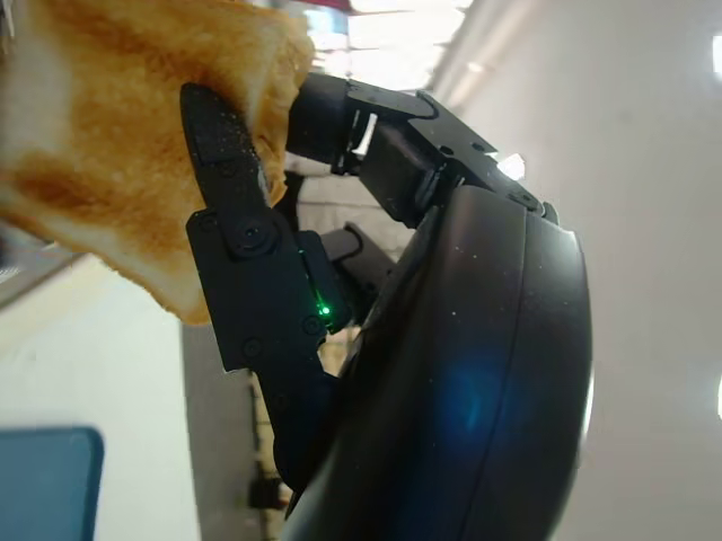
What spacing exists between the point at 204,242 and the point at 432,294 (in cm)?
5.1

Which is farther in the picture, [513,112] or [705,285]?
[513,112]

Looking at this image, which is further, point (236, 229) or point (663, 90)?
point (663, 90)

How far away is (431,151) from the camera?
0.10 m

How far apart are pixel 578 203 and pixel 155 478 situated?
7.870 feet

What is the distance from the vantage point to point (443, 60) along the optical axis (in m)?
2.86

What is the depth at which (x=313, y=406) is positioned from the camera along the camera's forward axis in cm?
6.8

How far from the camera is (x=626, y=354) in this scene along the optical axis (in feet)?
6.10

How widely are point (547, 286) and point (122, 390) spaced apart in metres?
0.49

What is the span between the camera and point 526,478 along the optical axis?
53mm

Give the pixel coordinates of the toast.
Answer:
(112,147)

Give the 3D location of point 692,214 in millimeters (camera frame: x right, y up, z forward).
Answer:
(1649, 251, 1609)

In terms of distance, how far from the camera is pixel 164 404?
1.643ft

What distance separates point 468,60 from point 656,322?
2246 mm

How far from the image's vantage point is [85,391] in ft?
1.15

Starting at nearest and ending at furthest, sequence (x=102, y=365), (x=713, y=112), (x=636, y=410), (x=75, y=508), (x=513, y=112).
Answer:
(x=75, y=508)
(x=102, y=365)
(x=713, y=112)
(x=636, y=410)
(x=513, y=112)

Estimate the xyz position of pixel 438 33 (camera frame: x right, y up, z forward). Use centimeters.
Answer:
(67.1, 180.6, 261.9)

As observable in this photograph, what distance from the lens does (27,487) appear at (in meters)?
0.27
